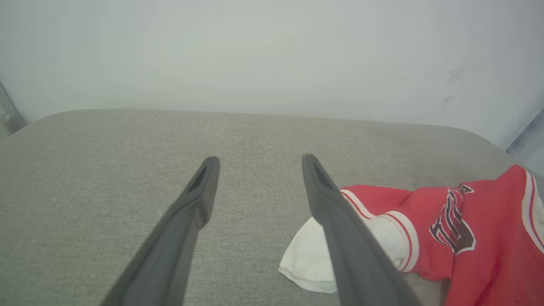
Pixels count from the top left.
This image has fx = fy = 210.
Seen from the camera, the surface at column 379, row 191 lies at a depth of 27.5 cm.
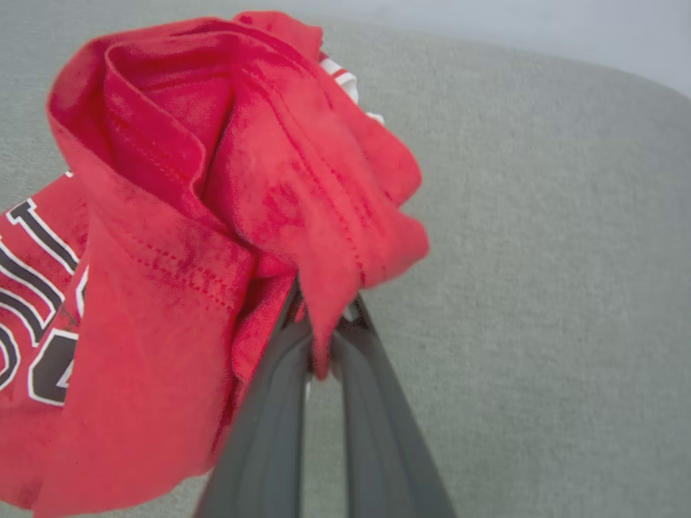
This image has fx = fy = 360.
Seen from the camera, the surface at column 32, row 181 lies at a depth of 20.2 cm.
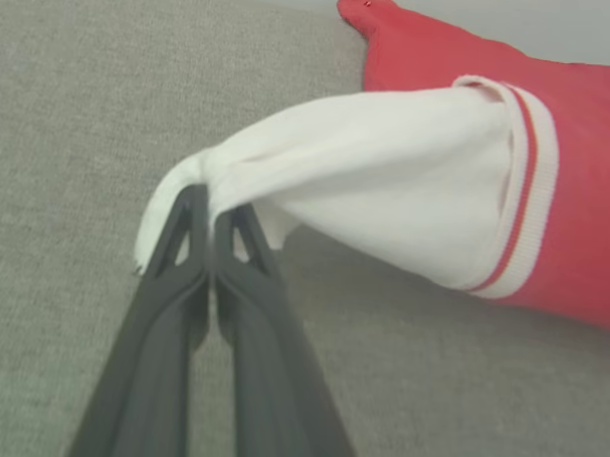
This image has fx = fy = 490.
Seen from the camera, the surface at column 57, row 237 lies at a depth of 16.5 cm.
